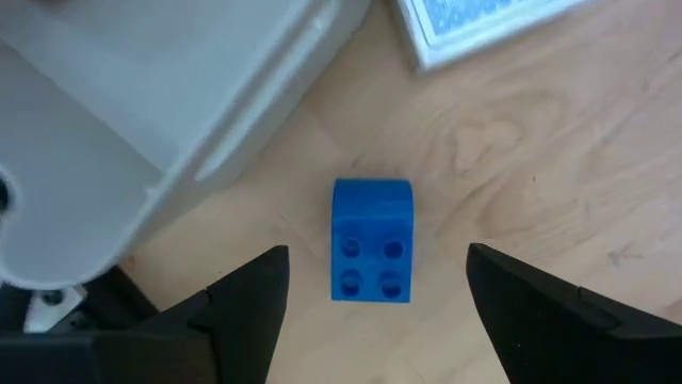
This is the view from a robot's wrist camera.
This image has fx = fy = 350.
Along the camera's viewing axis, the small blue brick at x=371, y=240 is 13.3 cm out.
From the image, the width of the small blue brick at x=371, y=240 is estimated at 3.1 cm.
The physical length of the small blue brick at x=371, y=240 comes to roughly 4.9 cm.
